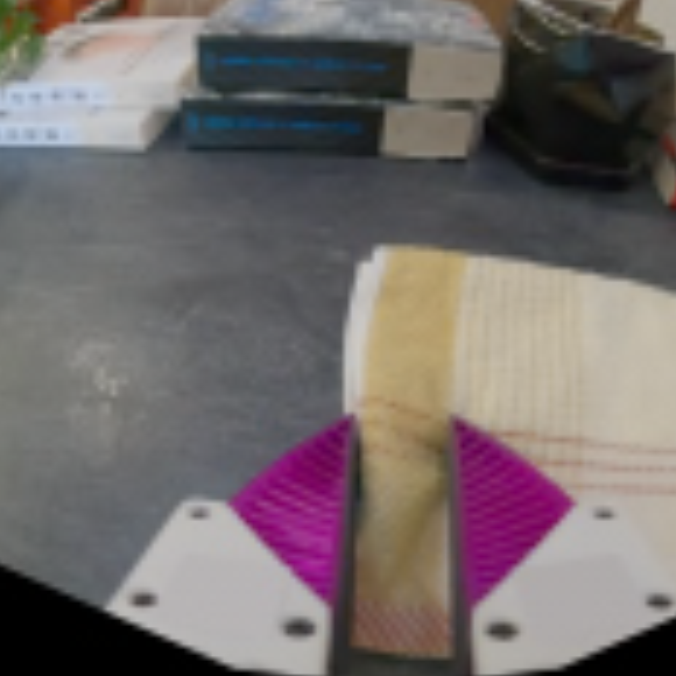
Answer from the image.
<question>Could you figure out which of the point at (474, 375) and the point at (8, 131) is farther away?</question>
<answer>the point at (8, 131)</answer>
<question>Say whether the point at (620, 620) sits closer to the lens than the point at (288, 492) does. Write 1 for yes and 0 for no.</question>
<answer>1</answer>
<question>Camera distance of the point at (469, 148)? Measure in millimetres. No need to be exact.</question>
<answer>333 millimetres</answer>
<question>The point at (416, 2) — depth? Measure in millimetres. No need to be exact.</question>
<answer>335 millimetres</answer>
<question>For this image, determine the depth of the point at (463, 113). Measure in millimetres. No need to be exact.</question>
<answer>311 millimetres</answer>
